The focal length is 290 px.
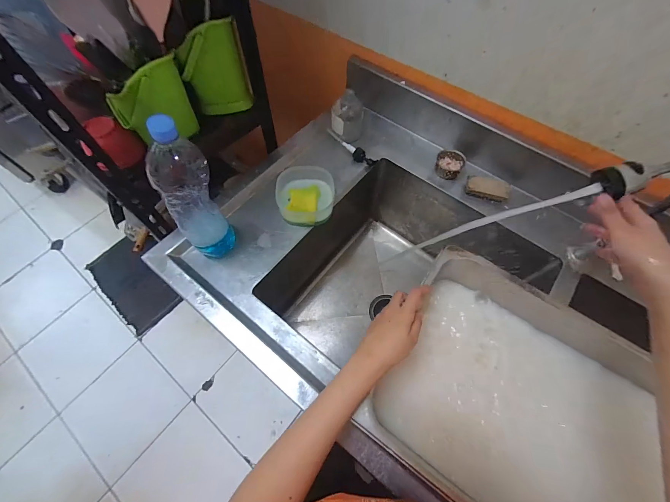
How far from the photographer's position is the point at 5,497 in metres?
1.06

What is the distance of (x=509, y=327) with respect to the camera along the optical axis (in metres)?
0.50

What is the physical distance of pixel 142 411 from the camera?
120.1 cm

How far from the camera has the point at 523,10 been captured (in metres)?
0.52

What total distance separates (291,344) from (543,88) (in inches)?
28.78

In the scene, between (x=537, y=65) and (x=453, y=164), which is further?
(x=453, y=164)

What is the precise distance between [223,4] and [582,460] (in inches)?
36.63

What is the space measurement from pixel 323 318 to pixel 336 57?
0.73 meters

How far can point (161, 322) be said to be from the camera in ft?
4.49

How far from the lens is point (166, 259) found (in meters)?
0.61

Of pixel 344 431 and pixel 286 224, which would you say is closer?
pixel 344 431

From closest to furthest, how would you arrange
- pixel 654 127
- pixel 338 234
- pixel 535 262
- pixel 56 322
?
pixel 654 127 → pixel 535 262 → pixel 338 234 → pixel 56 322

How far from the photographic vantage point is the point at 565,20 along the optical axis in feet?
1.62

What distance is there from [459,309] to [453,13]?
0.59 metres

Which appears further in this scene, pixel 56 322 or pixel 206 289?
pixel 56 322

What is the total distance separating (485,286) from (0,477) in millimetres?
1810

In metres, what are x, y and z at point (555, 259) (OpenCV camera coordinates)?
(0.505, 0.020, 0.661)

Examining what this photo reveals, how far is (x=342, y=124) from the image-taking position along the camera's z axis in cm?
75.1

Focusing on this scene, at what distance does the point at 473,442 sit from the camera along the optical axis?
434 millimetres

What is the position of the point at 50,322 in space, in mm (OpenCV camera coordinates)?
(-1319, 334, 1337)

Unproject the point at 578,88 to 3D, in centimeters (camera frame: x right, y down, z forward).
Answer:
(46.0, -30.8, 54.7)

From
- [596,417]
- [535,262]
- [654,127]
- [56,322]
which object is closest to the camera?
[596,417]

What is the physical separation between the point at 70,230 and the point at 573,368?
2.28 metres
